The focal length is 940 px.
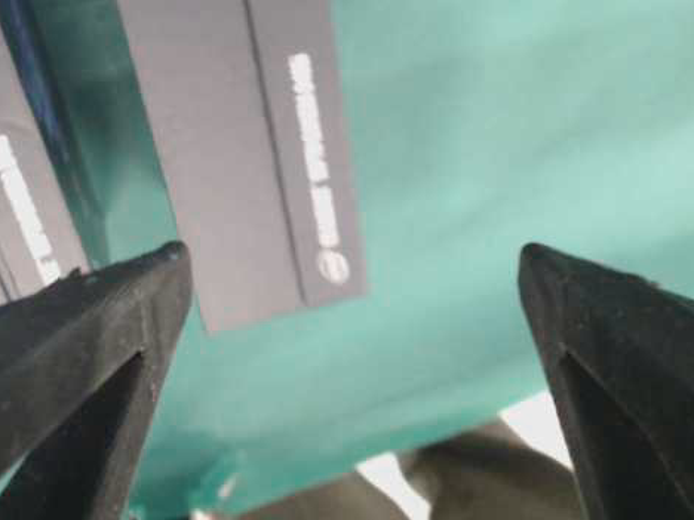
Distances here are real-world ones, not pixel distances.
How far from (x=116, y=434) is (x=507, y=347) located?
1.089 feet

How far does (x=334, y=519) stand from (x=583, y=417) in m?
0.36

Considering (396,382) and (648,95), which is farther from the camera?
(396,382)

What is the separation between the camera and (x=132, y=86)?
33.3cm

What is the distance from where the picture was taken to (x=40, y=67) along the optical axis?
0.29m

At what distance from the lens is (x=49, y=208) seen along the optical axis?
251 mm

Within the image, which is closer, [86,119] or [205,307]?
[205,307]

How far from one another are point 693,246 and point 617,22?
130mm

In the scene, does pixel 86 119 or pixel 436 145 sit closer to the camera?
pixel 86 119

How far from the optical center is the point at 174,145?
10.02 inches

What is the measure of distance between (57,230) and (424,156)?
6.74 inches

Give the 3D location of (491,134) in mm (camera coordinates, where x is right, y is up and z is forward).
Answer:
(59, 52, 385)

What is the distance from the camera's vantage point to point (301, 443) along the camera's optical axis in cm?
44.2

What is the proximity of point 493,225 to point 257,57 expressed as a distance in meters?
0.19

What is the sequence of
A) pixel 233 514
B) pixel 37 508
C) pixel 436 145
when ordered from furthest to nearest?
pixel 233 514 → pixel 436 145 → pixel 37 508

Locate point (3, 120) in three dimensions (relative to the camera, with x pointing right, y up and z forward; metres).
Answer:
(-0.086, 0.035, 0.235)

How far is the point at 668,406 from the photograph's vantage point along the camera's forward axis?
101 millimetres

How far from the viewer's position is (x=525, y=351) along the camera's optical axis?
1.494ft

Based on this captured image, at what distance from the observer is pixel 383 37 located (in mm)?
349

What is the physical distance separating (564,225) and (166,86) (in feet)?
0.76

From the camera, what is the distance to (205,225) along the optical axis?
10.62 inches

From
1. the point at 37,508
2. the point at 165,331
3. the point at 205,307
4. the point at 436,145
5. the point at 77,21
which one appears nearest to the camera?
the point at 37,508

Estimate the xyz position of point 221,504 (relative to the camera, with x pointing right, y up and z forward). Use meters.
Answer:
(-0.056, -0.109, 0.426)
